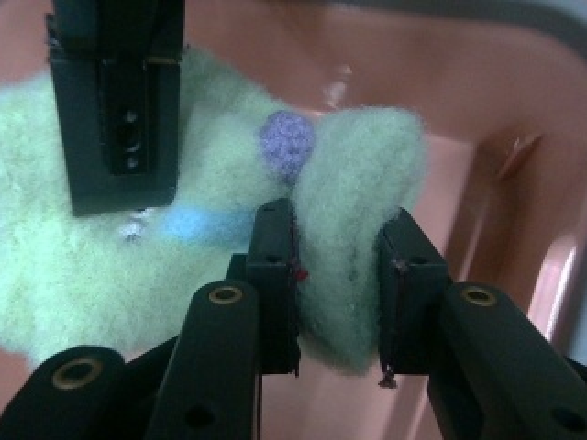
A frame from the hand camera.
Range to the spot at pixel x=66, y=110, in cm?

about 7.6 centimeters

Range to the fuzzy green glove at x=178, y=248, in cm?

about 9.1 centimeters

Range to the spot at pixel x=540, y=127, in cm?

about 13.8 centimeters

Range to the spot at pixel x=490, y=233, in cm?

about 16.9 centimeters

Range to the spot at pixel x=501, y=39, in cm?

about 11.3 centimeters

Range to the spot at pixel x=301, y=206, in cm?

about 9.0 centimeters

